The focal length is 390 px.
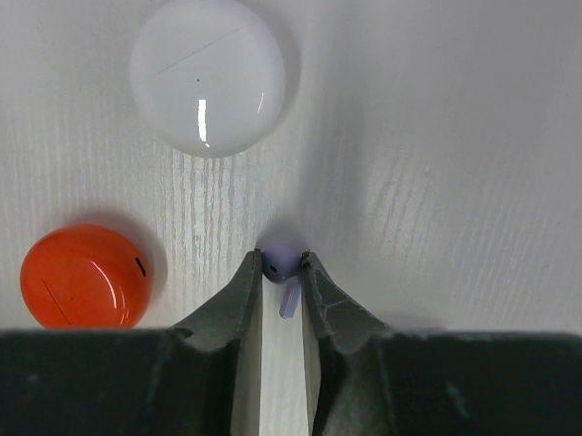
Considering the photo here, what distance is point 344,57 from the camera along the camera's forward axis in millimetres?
128

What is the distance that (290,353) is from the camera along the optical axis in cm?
16.7

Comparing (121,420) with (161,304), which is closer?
(121,420)

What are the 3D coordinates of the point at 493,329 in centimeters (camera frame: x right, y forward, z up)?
(8.4, 16.0, -4.7)

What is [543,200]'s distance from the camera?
0.450 ft

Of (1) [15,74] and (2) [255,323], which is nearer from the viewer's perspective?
(2) [255,323]

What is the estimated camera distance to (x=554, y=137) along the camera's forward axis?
130mm

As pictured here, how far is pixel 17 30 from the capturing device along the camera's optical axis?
13.3 cm

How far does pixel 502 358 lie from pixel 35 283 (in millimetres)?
158

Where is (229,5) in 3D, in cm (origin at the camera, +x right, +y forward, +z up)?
(-1.8, 11.1, 6.2)

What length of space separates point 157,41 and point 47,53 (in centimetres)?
5.1

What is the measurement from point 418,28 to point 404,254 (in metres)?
0.079

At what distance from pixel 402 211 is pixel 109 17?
0.123m

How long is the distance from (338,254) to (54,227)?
0.379 ft

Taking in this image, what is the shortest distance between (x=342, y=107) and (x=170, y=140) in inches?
2.33

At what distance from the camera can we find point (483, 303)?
5.97 inches

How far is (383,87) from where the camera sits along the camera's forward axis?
0.425 ft

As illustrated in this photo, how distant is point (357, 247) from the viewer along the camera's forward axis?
5.85 inches

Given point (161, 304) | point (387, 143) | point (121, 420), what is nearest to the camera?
point (121, 420)

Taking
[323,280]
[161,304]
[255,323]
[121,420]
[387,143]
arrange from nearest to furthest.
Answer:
[121,420]
[255,323]
[323,280]
[387,143]
[161,304]

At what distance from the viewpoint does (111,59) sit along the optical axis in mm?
134

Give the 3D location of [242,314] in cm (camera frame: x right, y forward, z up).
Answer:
(-1.1, 8.6, -2.2)

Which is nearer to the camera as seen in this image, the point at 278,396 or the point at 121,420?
the point at 121,420
